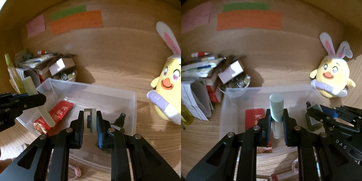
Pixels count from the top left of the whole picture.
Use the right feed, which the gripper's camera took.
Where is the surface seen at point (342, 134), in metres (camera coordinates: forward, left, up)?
(0.075, -0.096, -0.061)

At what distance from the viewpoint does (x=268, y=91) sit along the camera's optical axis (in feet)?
0.745

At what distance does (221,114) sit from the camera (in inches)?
5.50

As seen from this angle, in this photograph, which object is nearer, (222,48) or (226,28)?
(226,28)

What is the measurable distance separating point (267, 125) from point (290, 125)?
0.079 ft

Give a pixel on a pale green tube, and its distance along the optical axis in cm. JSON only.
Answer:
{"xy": [276, 110], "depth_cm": 9.6}

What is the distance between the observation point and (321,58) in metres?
0.337

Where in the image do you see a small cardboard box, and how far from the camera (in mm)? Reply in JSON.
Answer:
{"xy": [230, 72], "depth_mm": 216}

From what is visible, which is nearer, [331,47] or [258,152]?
[258,152]

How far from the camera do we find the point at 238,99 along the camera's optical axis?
8.81 inches

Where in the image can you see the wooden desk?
[200, 133]

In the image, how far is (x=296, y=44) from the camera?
0.275 m

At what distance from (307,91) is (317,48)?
203mm

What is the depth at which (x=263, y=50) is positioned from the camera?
10.60 inches

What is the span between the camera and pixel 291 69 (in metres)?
0.347

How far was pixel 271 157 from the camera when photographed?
15.3 centimetres

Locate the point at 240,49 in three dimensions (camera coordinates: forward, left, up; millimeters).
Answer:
(246, 105, 133)

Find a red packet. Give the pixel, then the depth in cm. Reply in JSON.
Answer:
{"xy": [253, 118], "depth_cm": 21.8}

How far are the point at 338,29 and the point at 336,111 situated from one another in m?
0.388

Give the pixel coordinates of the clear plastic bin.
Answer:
[227,106]

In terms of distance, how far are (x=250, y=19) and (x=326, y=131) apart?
1.064ft

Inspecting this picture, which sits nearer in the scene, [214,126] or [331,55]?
[214,126]
